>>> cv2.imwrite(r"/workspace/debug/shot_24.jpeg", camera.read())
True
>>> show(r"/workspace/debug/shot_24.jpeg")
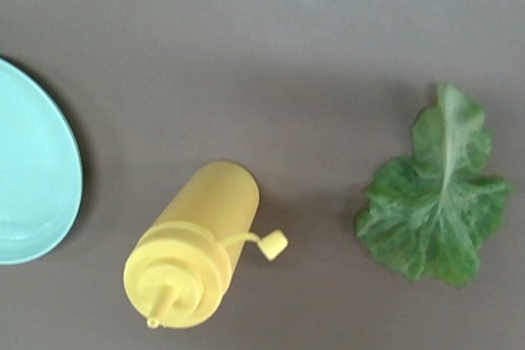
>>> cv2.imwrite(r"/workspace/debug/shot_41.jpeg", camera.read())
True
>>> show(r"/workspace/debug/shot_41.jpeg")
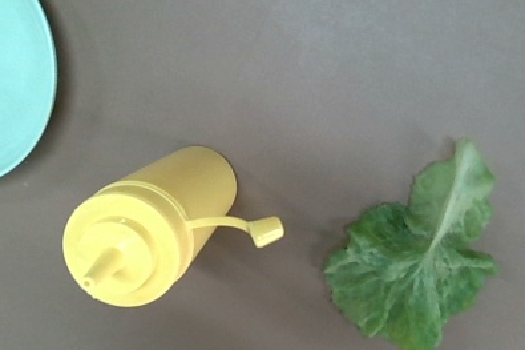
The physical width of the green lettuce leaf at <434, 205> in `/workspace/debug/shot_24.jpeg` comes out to 10.6cm.
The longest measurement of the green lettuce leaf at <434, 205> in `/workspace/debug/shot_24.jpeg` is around 15.3cm.
